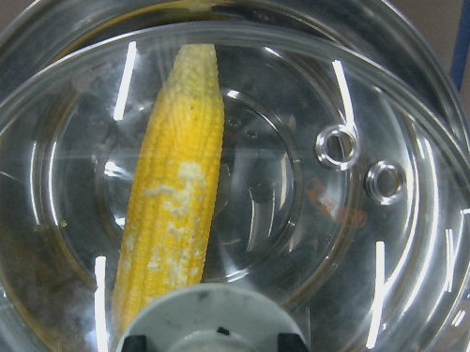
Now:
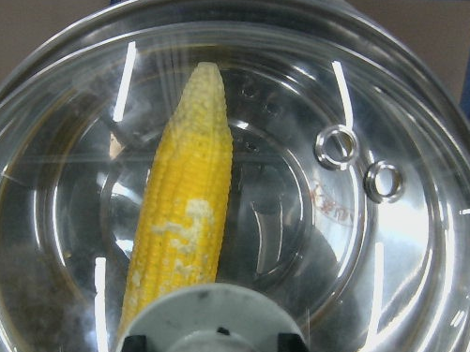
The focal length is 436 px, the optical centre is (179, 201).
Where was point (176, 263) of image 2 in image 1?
[169, 225]
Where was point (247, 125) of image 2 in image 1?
[238, 94]
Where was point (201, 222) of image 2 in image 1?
[193, 185]
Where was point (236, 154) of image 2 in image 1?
[229, 124]
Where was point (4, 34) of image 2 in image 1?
[1, 8]
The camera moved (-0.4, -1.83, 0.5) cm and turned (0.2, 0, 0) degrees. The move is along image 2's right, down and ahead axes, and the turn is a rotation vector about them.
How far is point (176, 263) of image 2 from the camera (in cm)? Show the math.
Same point in image 1: (169, 225)
Lens distortion: small
Without the rotation = (169, 225) rotated by (-0.2, 0, 0) degrees = (169, 227)
Shift in y = 227 - 263 = -36 px
Pixels from centre = 227 - 201 = 26 px
Depth = (focal length * move down - pixels from centre * move ahead) / shift = (436 * (-1.83) - 26 * 0.5) / (-36) = (-797.88 - 13) / (-36) = -810.88 / (-36) = 22.5 cm
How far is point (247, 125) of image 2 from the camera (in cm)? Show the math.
Same point in image 1: (238, 94)
Lens distortion: small
Without the rotation = (238, 94) rotated by (-0.2, 0, 0) degrees = (238, 96)
Shift in y = 96 - 125 = -29 px
Pixels from centre = 96 - 201 = -105 px
Depth = (focal length * move down - pixels from centre * move ahead) / shift = (436 * (-1.83) - (-105) * 0.5) / (-29) = (-797.88 - (-52.5)) / (-29) = -745.38 / (-29) = 25.7 cm
